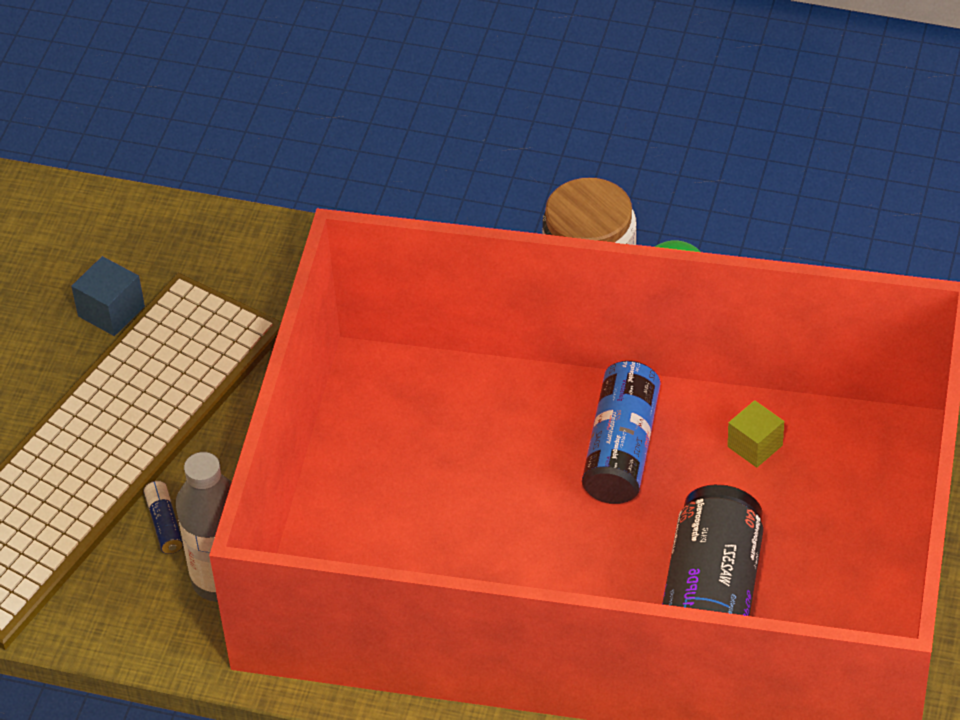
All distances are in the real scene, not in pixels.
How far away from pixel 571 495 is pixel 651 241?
59.69 inches

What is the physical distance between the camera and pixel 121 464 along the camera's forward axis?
2.71m

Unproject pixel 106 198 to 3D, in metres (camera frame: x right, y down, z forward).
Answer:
(-0.376, -0.163, 2.950)

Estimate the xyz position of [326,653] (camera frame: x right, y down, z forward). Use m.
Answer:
(-0.132, 0.253, 2.527)

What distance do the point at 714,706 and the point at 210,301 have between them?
67.9 cm

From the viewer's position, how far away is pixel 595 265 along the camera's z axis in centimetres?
266.6

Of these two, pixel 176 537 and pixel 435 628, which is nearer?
pixel 435 628

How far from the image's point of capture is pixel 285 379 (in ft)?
8.53

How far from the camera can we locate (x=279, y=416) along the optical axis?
2.59 m

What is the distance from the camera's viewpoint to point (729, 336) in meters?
2.71

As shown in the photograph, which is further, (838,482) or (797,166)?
(797,166)

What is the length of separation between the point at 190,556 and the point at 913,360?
682 millimetres

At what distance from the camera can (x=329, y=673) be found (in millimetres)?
2550

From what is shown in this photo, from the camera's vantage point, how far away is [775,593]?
2.60 meters

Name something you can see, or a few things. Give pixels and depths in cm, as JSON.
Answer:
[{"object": "can", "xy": [621, 432], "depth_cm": 265.8}, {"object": "battery", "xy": [163, 517], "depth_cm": 266.2}]

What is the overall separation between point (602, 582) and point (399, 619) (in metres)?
0.23

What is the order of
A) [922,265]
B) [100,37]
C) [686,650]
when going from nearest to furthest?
[686,650] → [922,265] → [100,37]

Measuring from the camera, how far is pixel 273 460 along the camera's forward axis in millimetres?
2592
